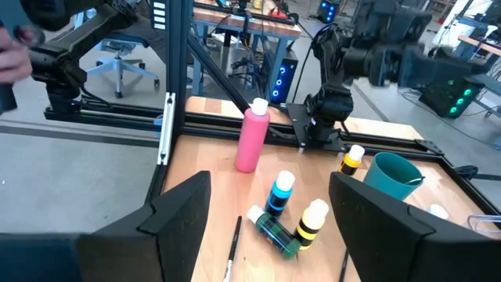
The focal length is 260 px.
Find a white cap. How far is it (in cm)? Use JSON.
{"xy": [286, 179], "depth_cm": 41.3}
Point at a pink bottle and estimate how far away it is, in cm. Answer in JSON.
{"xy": [256, 118], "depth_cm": 47.0}
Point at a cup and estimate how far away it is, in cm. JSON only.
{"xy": [394, 164], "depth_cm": 48.3}
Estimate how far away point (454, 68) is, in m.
0.330
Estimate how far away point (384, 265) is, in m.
0.071
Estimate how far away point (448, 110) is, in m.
3.035
